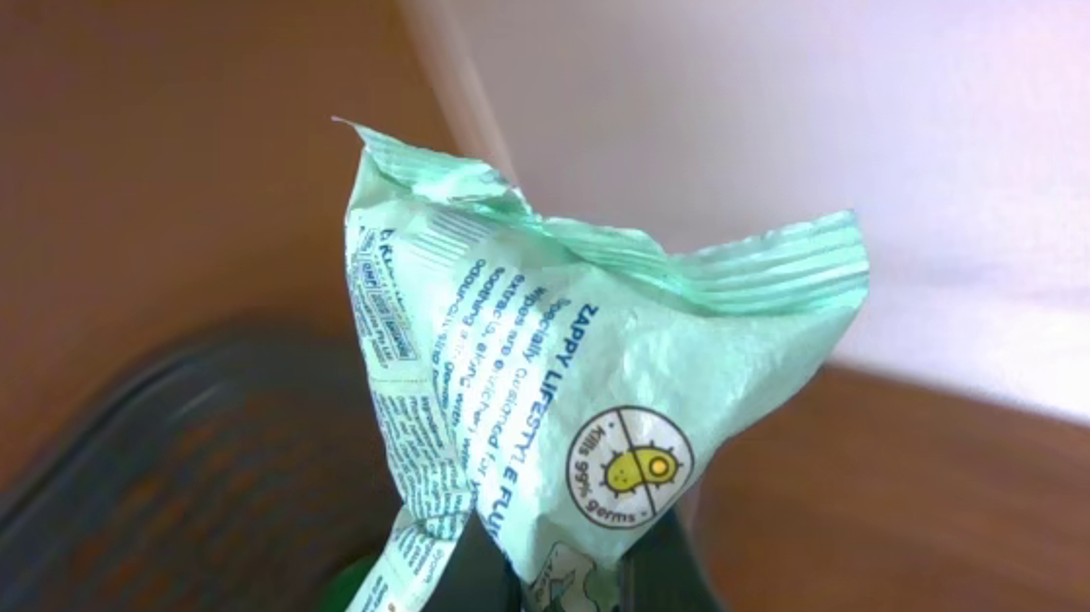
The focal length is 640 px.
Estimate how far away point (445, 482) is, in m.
0.09
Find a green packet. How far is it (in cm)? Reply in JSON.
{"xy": [578, 353], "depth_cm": 7.1}
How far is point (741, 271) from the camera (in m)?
0.07
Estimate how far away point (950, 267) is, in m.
0.47
